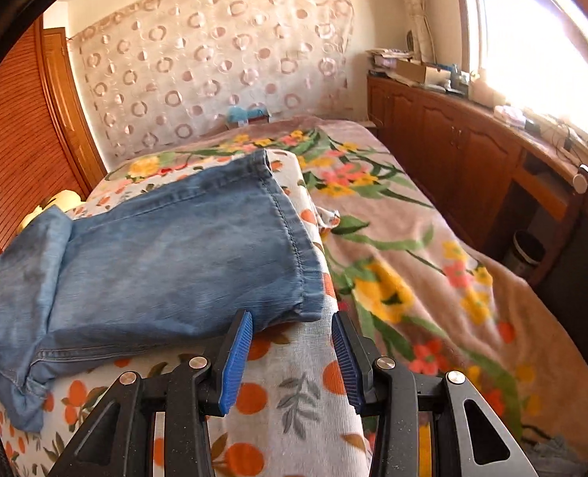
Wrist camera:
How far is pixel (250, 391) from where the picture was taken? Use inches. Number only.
5.1
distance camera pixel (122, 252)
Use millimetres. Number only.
203
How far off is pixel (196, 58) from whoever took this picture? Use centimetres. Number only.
134.2
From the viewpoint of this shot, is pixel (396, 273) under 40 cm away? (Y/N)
N
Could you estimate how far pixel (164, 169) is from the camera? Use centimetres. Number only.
100.5
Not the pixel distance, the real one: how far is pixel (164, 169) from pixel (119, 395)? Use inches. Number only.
45.7
